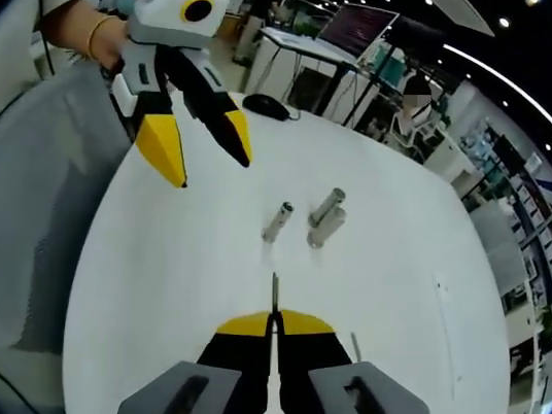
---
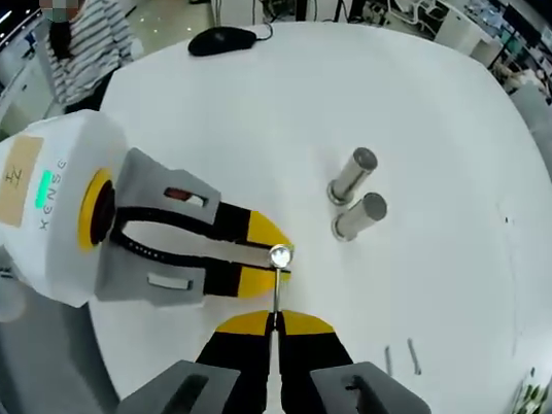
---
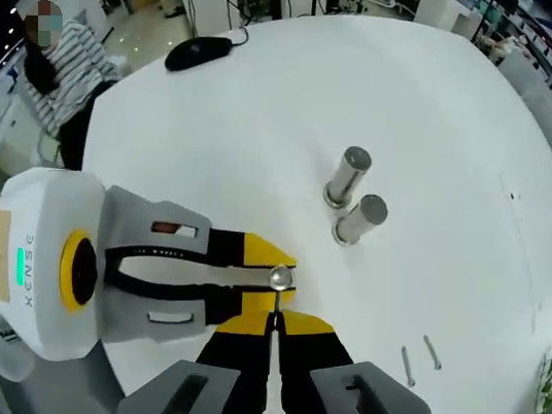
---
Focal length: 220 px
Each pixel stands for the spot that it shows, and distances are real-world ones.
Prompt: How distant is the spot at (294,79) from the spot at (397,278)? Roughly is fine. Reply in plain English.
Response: They're about 10in apart.

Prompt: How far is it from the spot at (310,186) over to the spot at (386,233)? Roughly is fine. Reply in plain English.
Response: Straight line: 3in.

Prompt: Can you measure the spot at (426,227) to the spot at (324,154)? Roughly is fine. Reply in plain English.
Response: Close to 5in.

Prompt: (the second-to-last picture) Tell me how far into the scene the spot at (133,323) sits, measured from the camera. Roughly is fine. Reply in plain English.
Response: I'd estimate 6in.

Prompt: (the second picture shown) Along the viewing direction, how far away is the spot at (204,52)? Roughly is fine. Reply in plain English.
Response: Somewhere near 11in.

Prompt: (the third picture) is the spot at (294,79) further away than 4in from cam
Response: yep

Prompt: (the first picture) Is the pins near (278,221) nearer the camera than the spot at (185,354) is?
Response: nope

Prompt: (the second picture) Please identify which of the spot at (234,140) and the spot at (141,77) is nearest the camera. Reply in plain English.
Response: Pretty sure it's the spot at (234,140).

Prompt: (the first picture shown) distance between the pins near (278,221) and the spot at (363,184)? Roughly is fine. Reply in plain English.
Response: That's roughly 11in.

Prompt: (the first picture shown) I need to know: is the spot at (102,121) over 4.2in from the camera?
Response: yep

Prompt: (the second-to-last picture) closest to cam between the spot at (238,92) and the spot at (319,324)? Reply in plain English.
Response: The spot at (319,324), by the look of it.

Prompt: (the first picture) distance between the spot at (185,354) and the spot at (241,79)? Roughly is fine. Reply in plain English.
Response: Just about 120in.

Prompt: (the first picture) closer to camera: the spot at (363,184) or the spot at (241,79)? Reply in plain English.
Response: the spot at (363,184)

